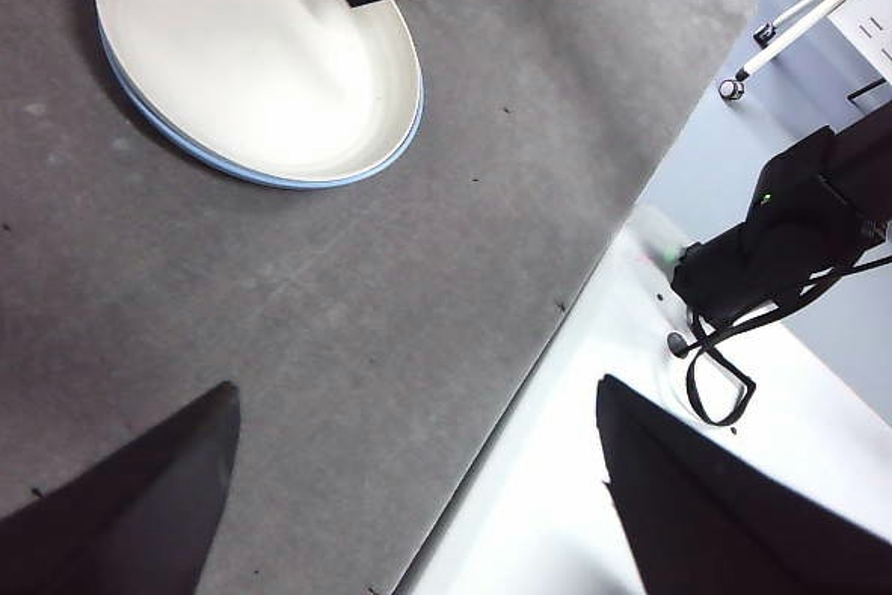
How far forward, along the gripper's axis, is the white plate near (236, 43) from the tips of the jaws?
33.8cm

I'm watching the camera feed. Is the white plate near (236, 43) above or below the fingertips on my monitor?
Above

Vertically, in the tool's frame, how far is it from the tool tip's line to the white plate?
3.2cm up

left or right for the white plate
Left

